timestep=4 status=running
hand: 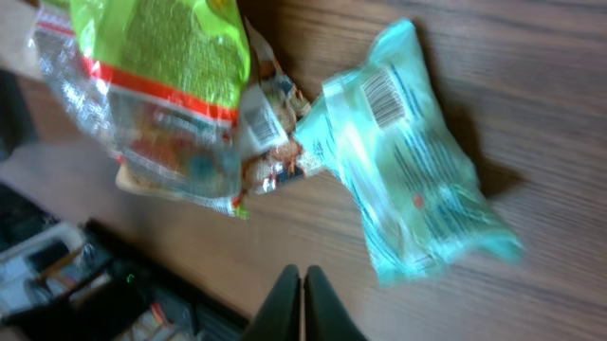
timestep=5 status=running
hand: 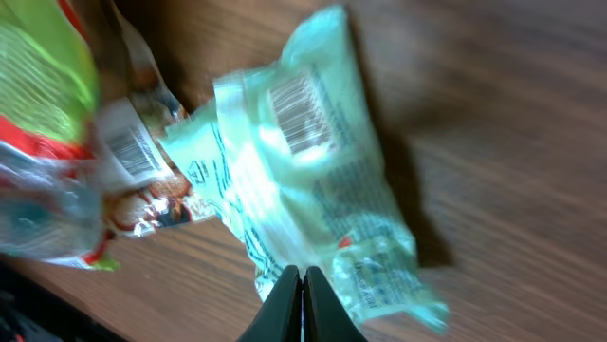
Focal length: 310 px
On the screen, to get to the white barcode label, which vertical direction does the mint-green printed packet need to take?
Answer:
up
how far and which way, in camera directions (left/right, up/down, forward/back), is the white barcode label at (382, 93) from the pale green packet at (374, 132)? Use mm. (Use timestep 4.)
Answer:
right 3 mm, up 17 mm, back 3 mm
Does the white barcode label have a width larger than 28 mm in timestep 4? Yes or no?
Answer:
no
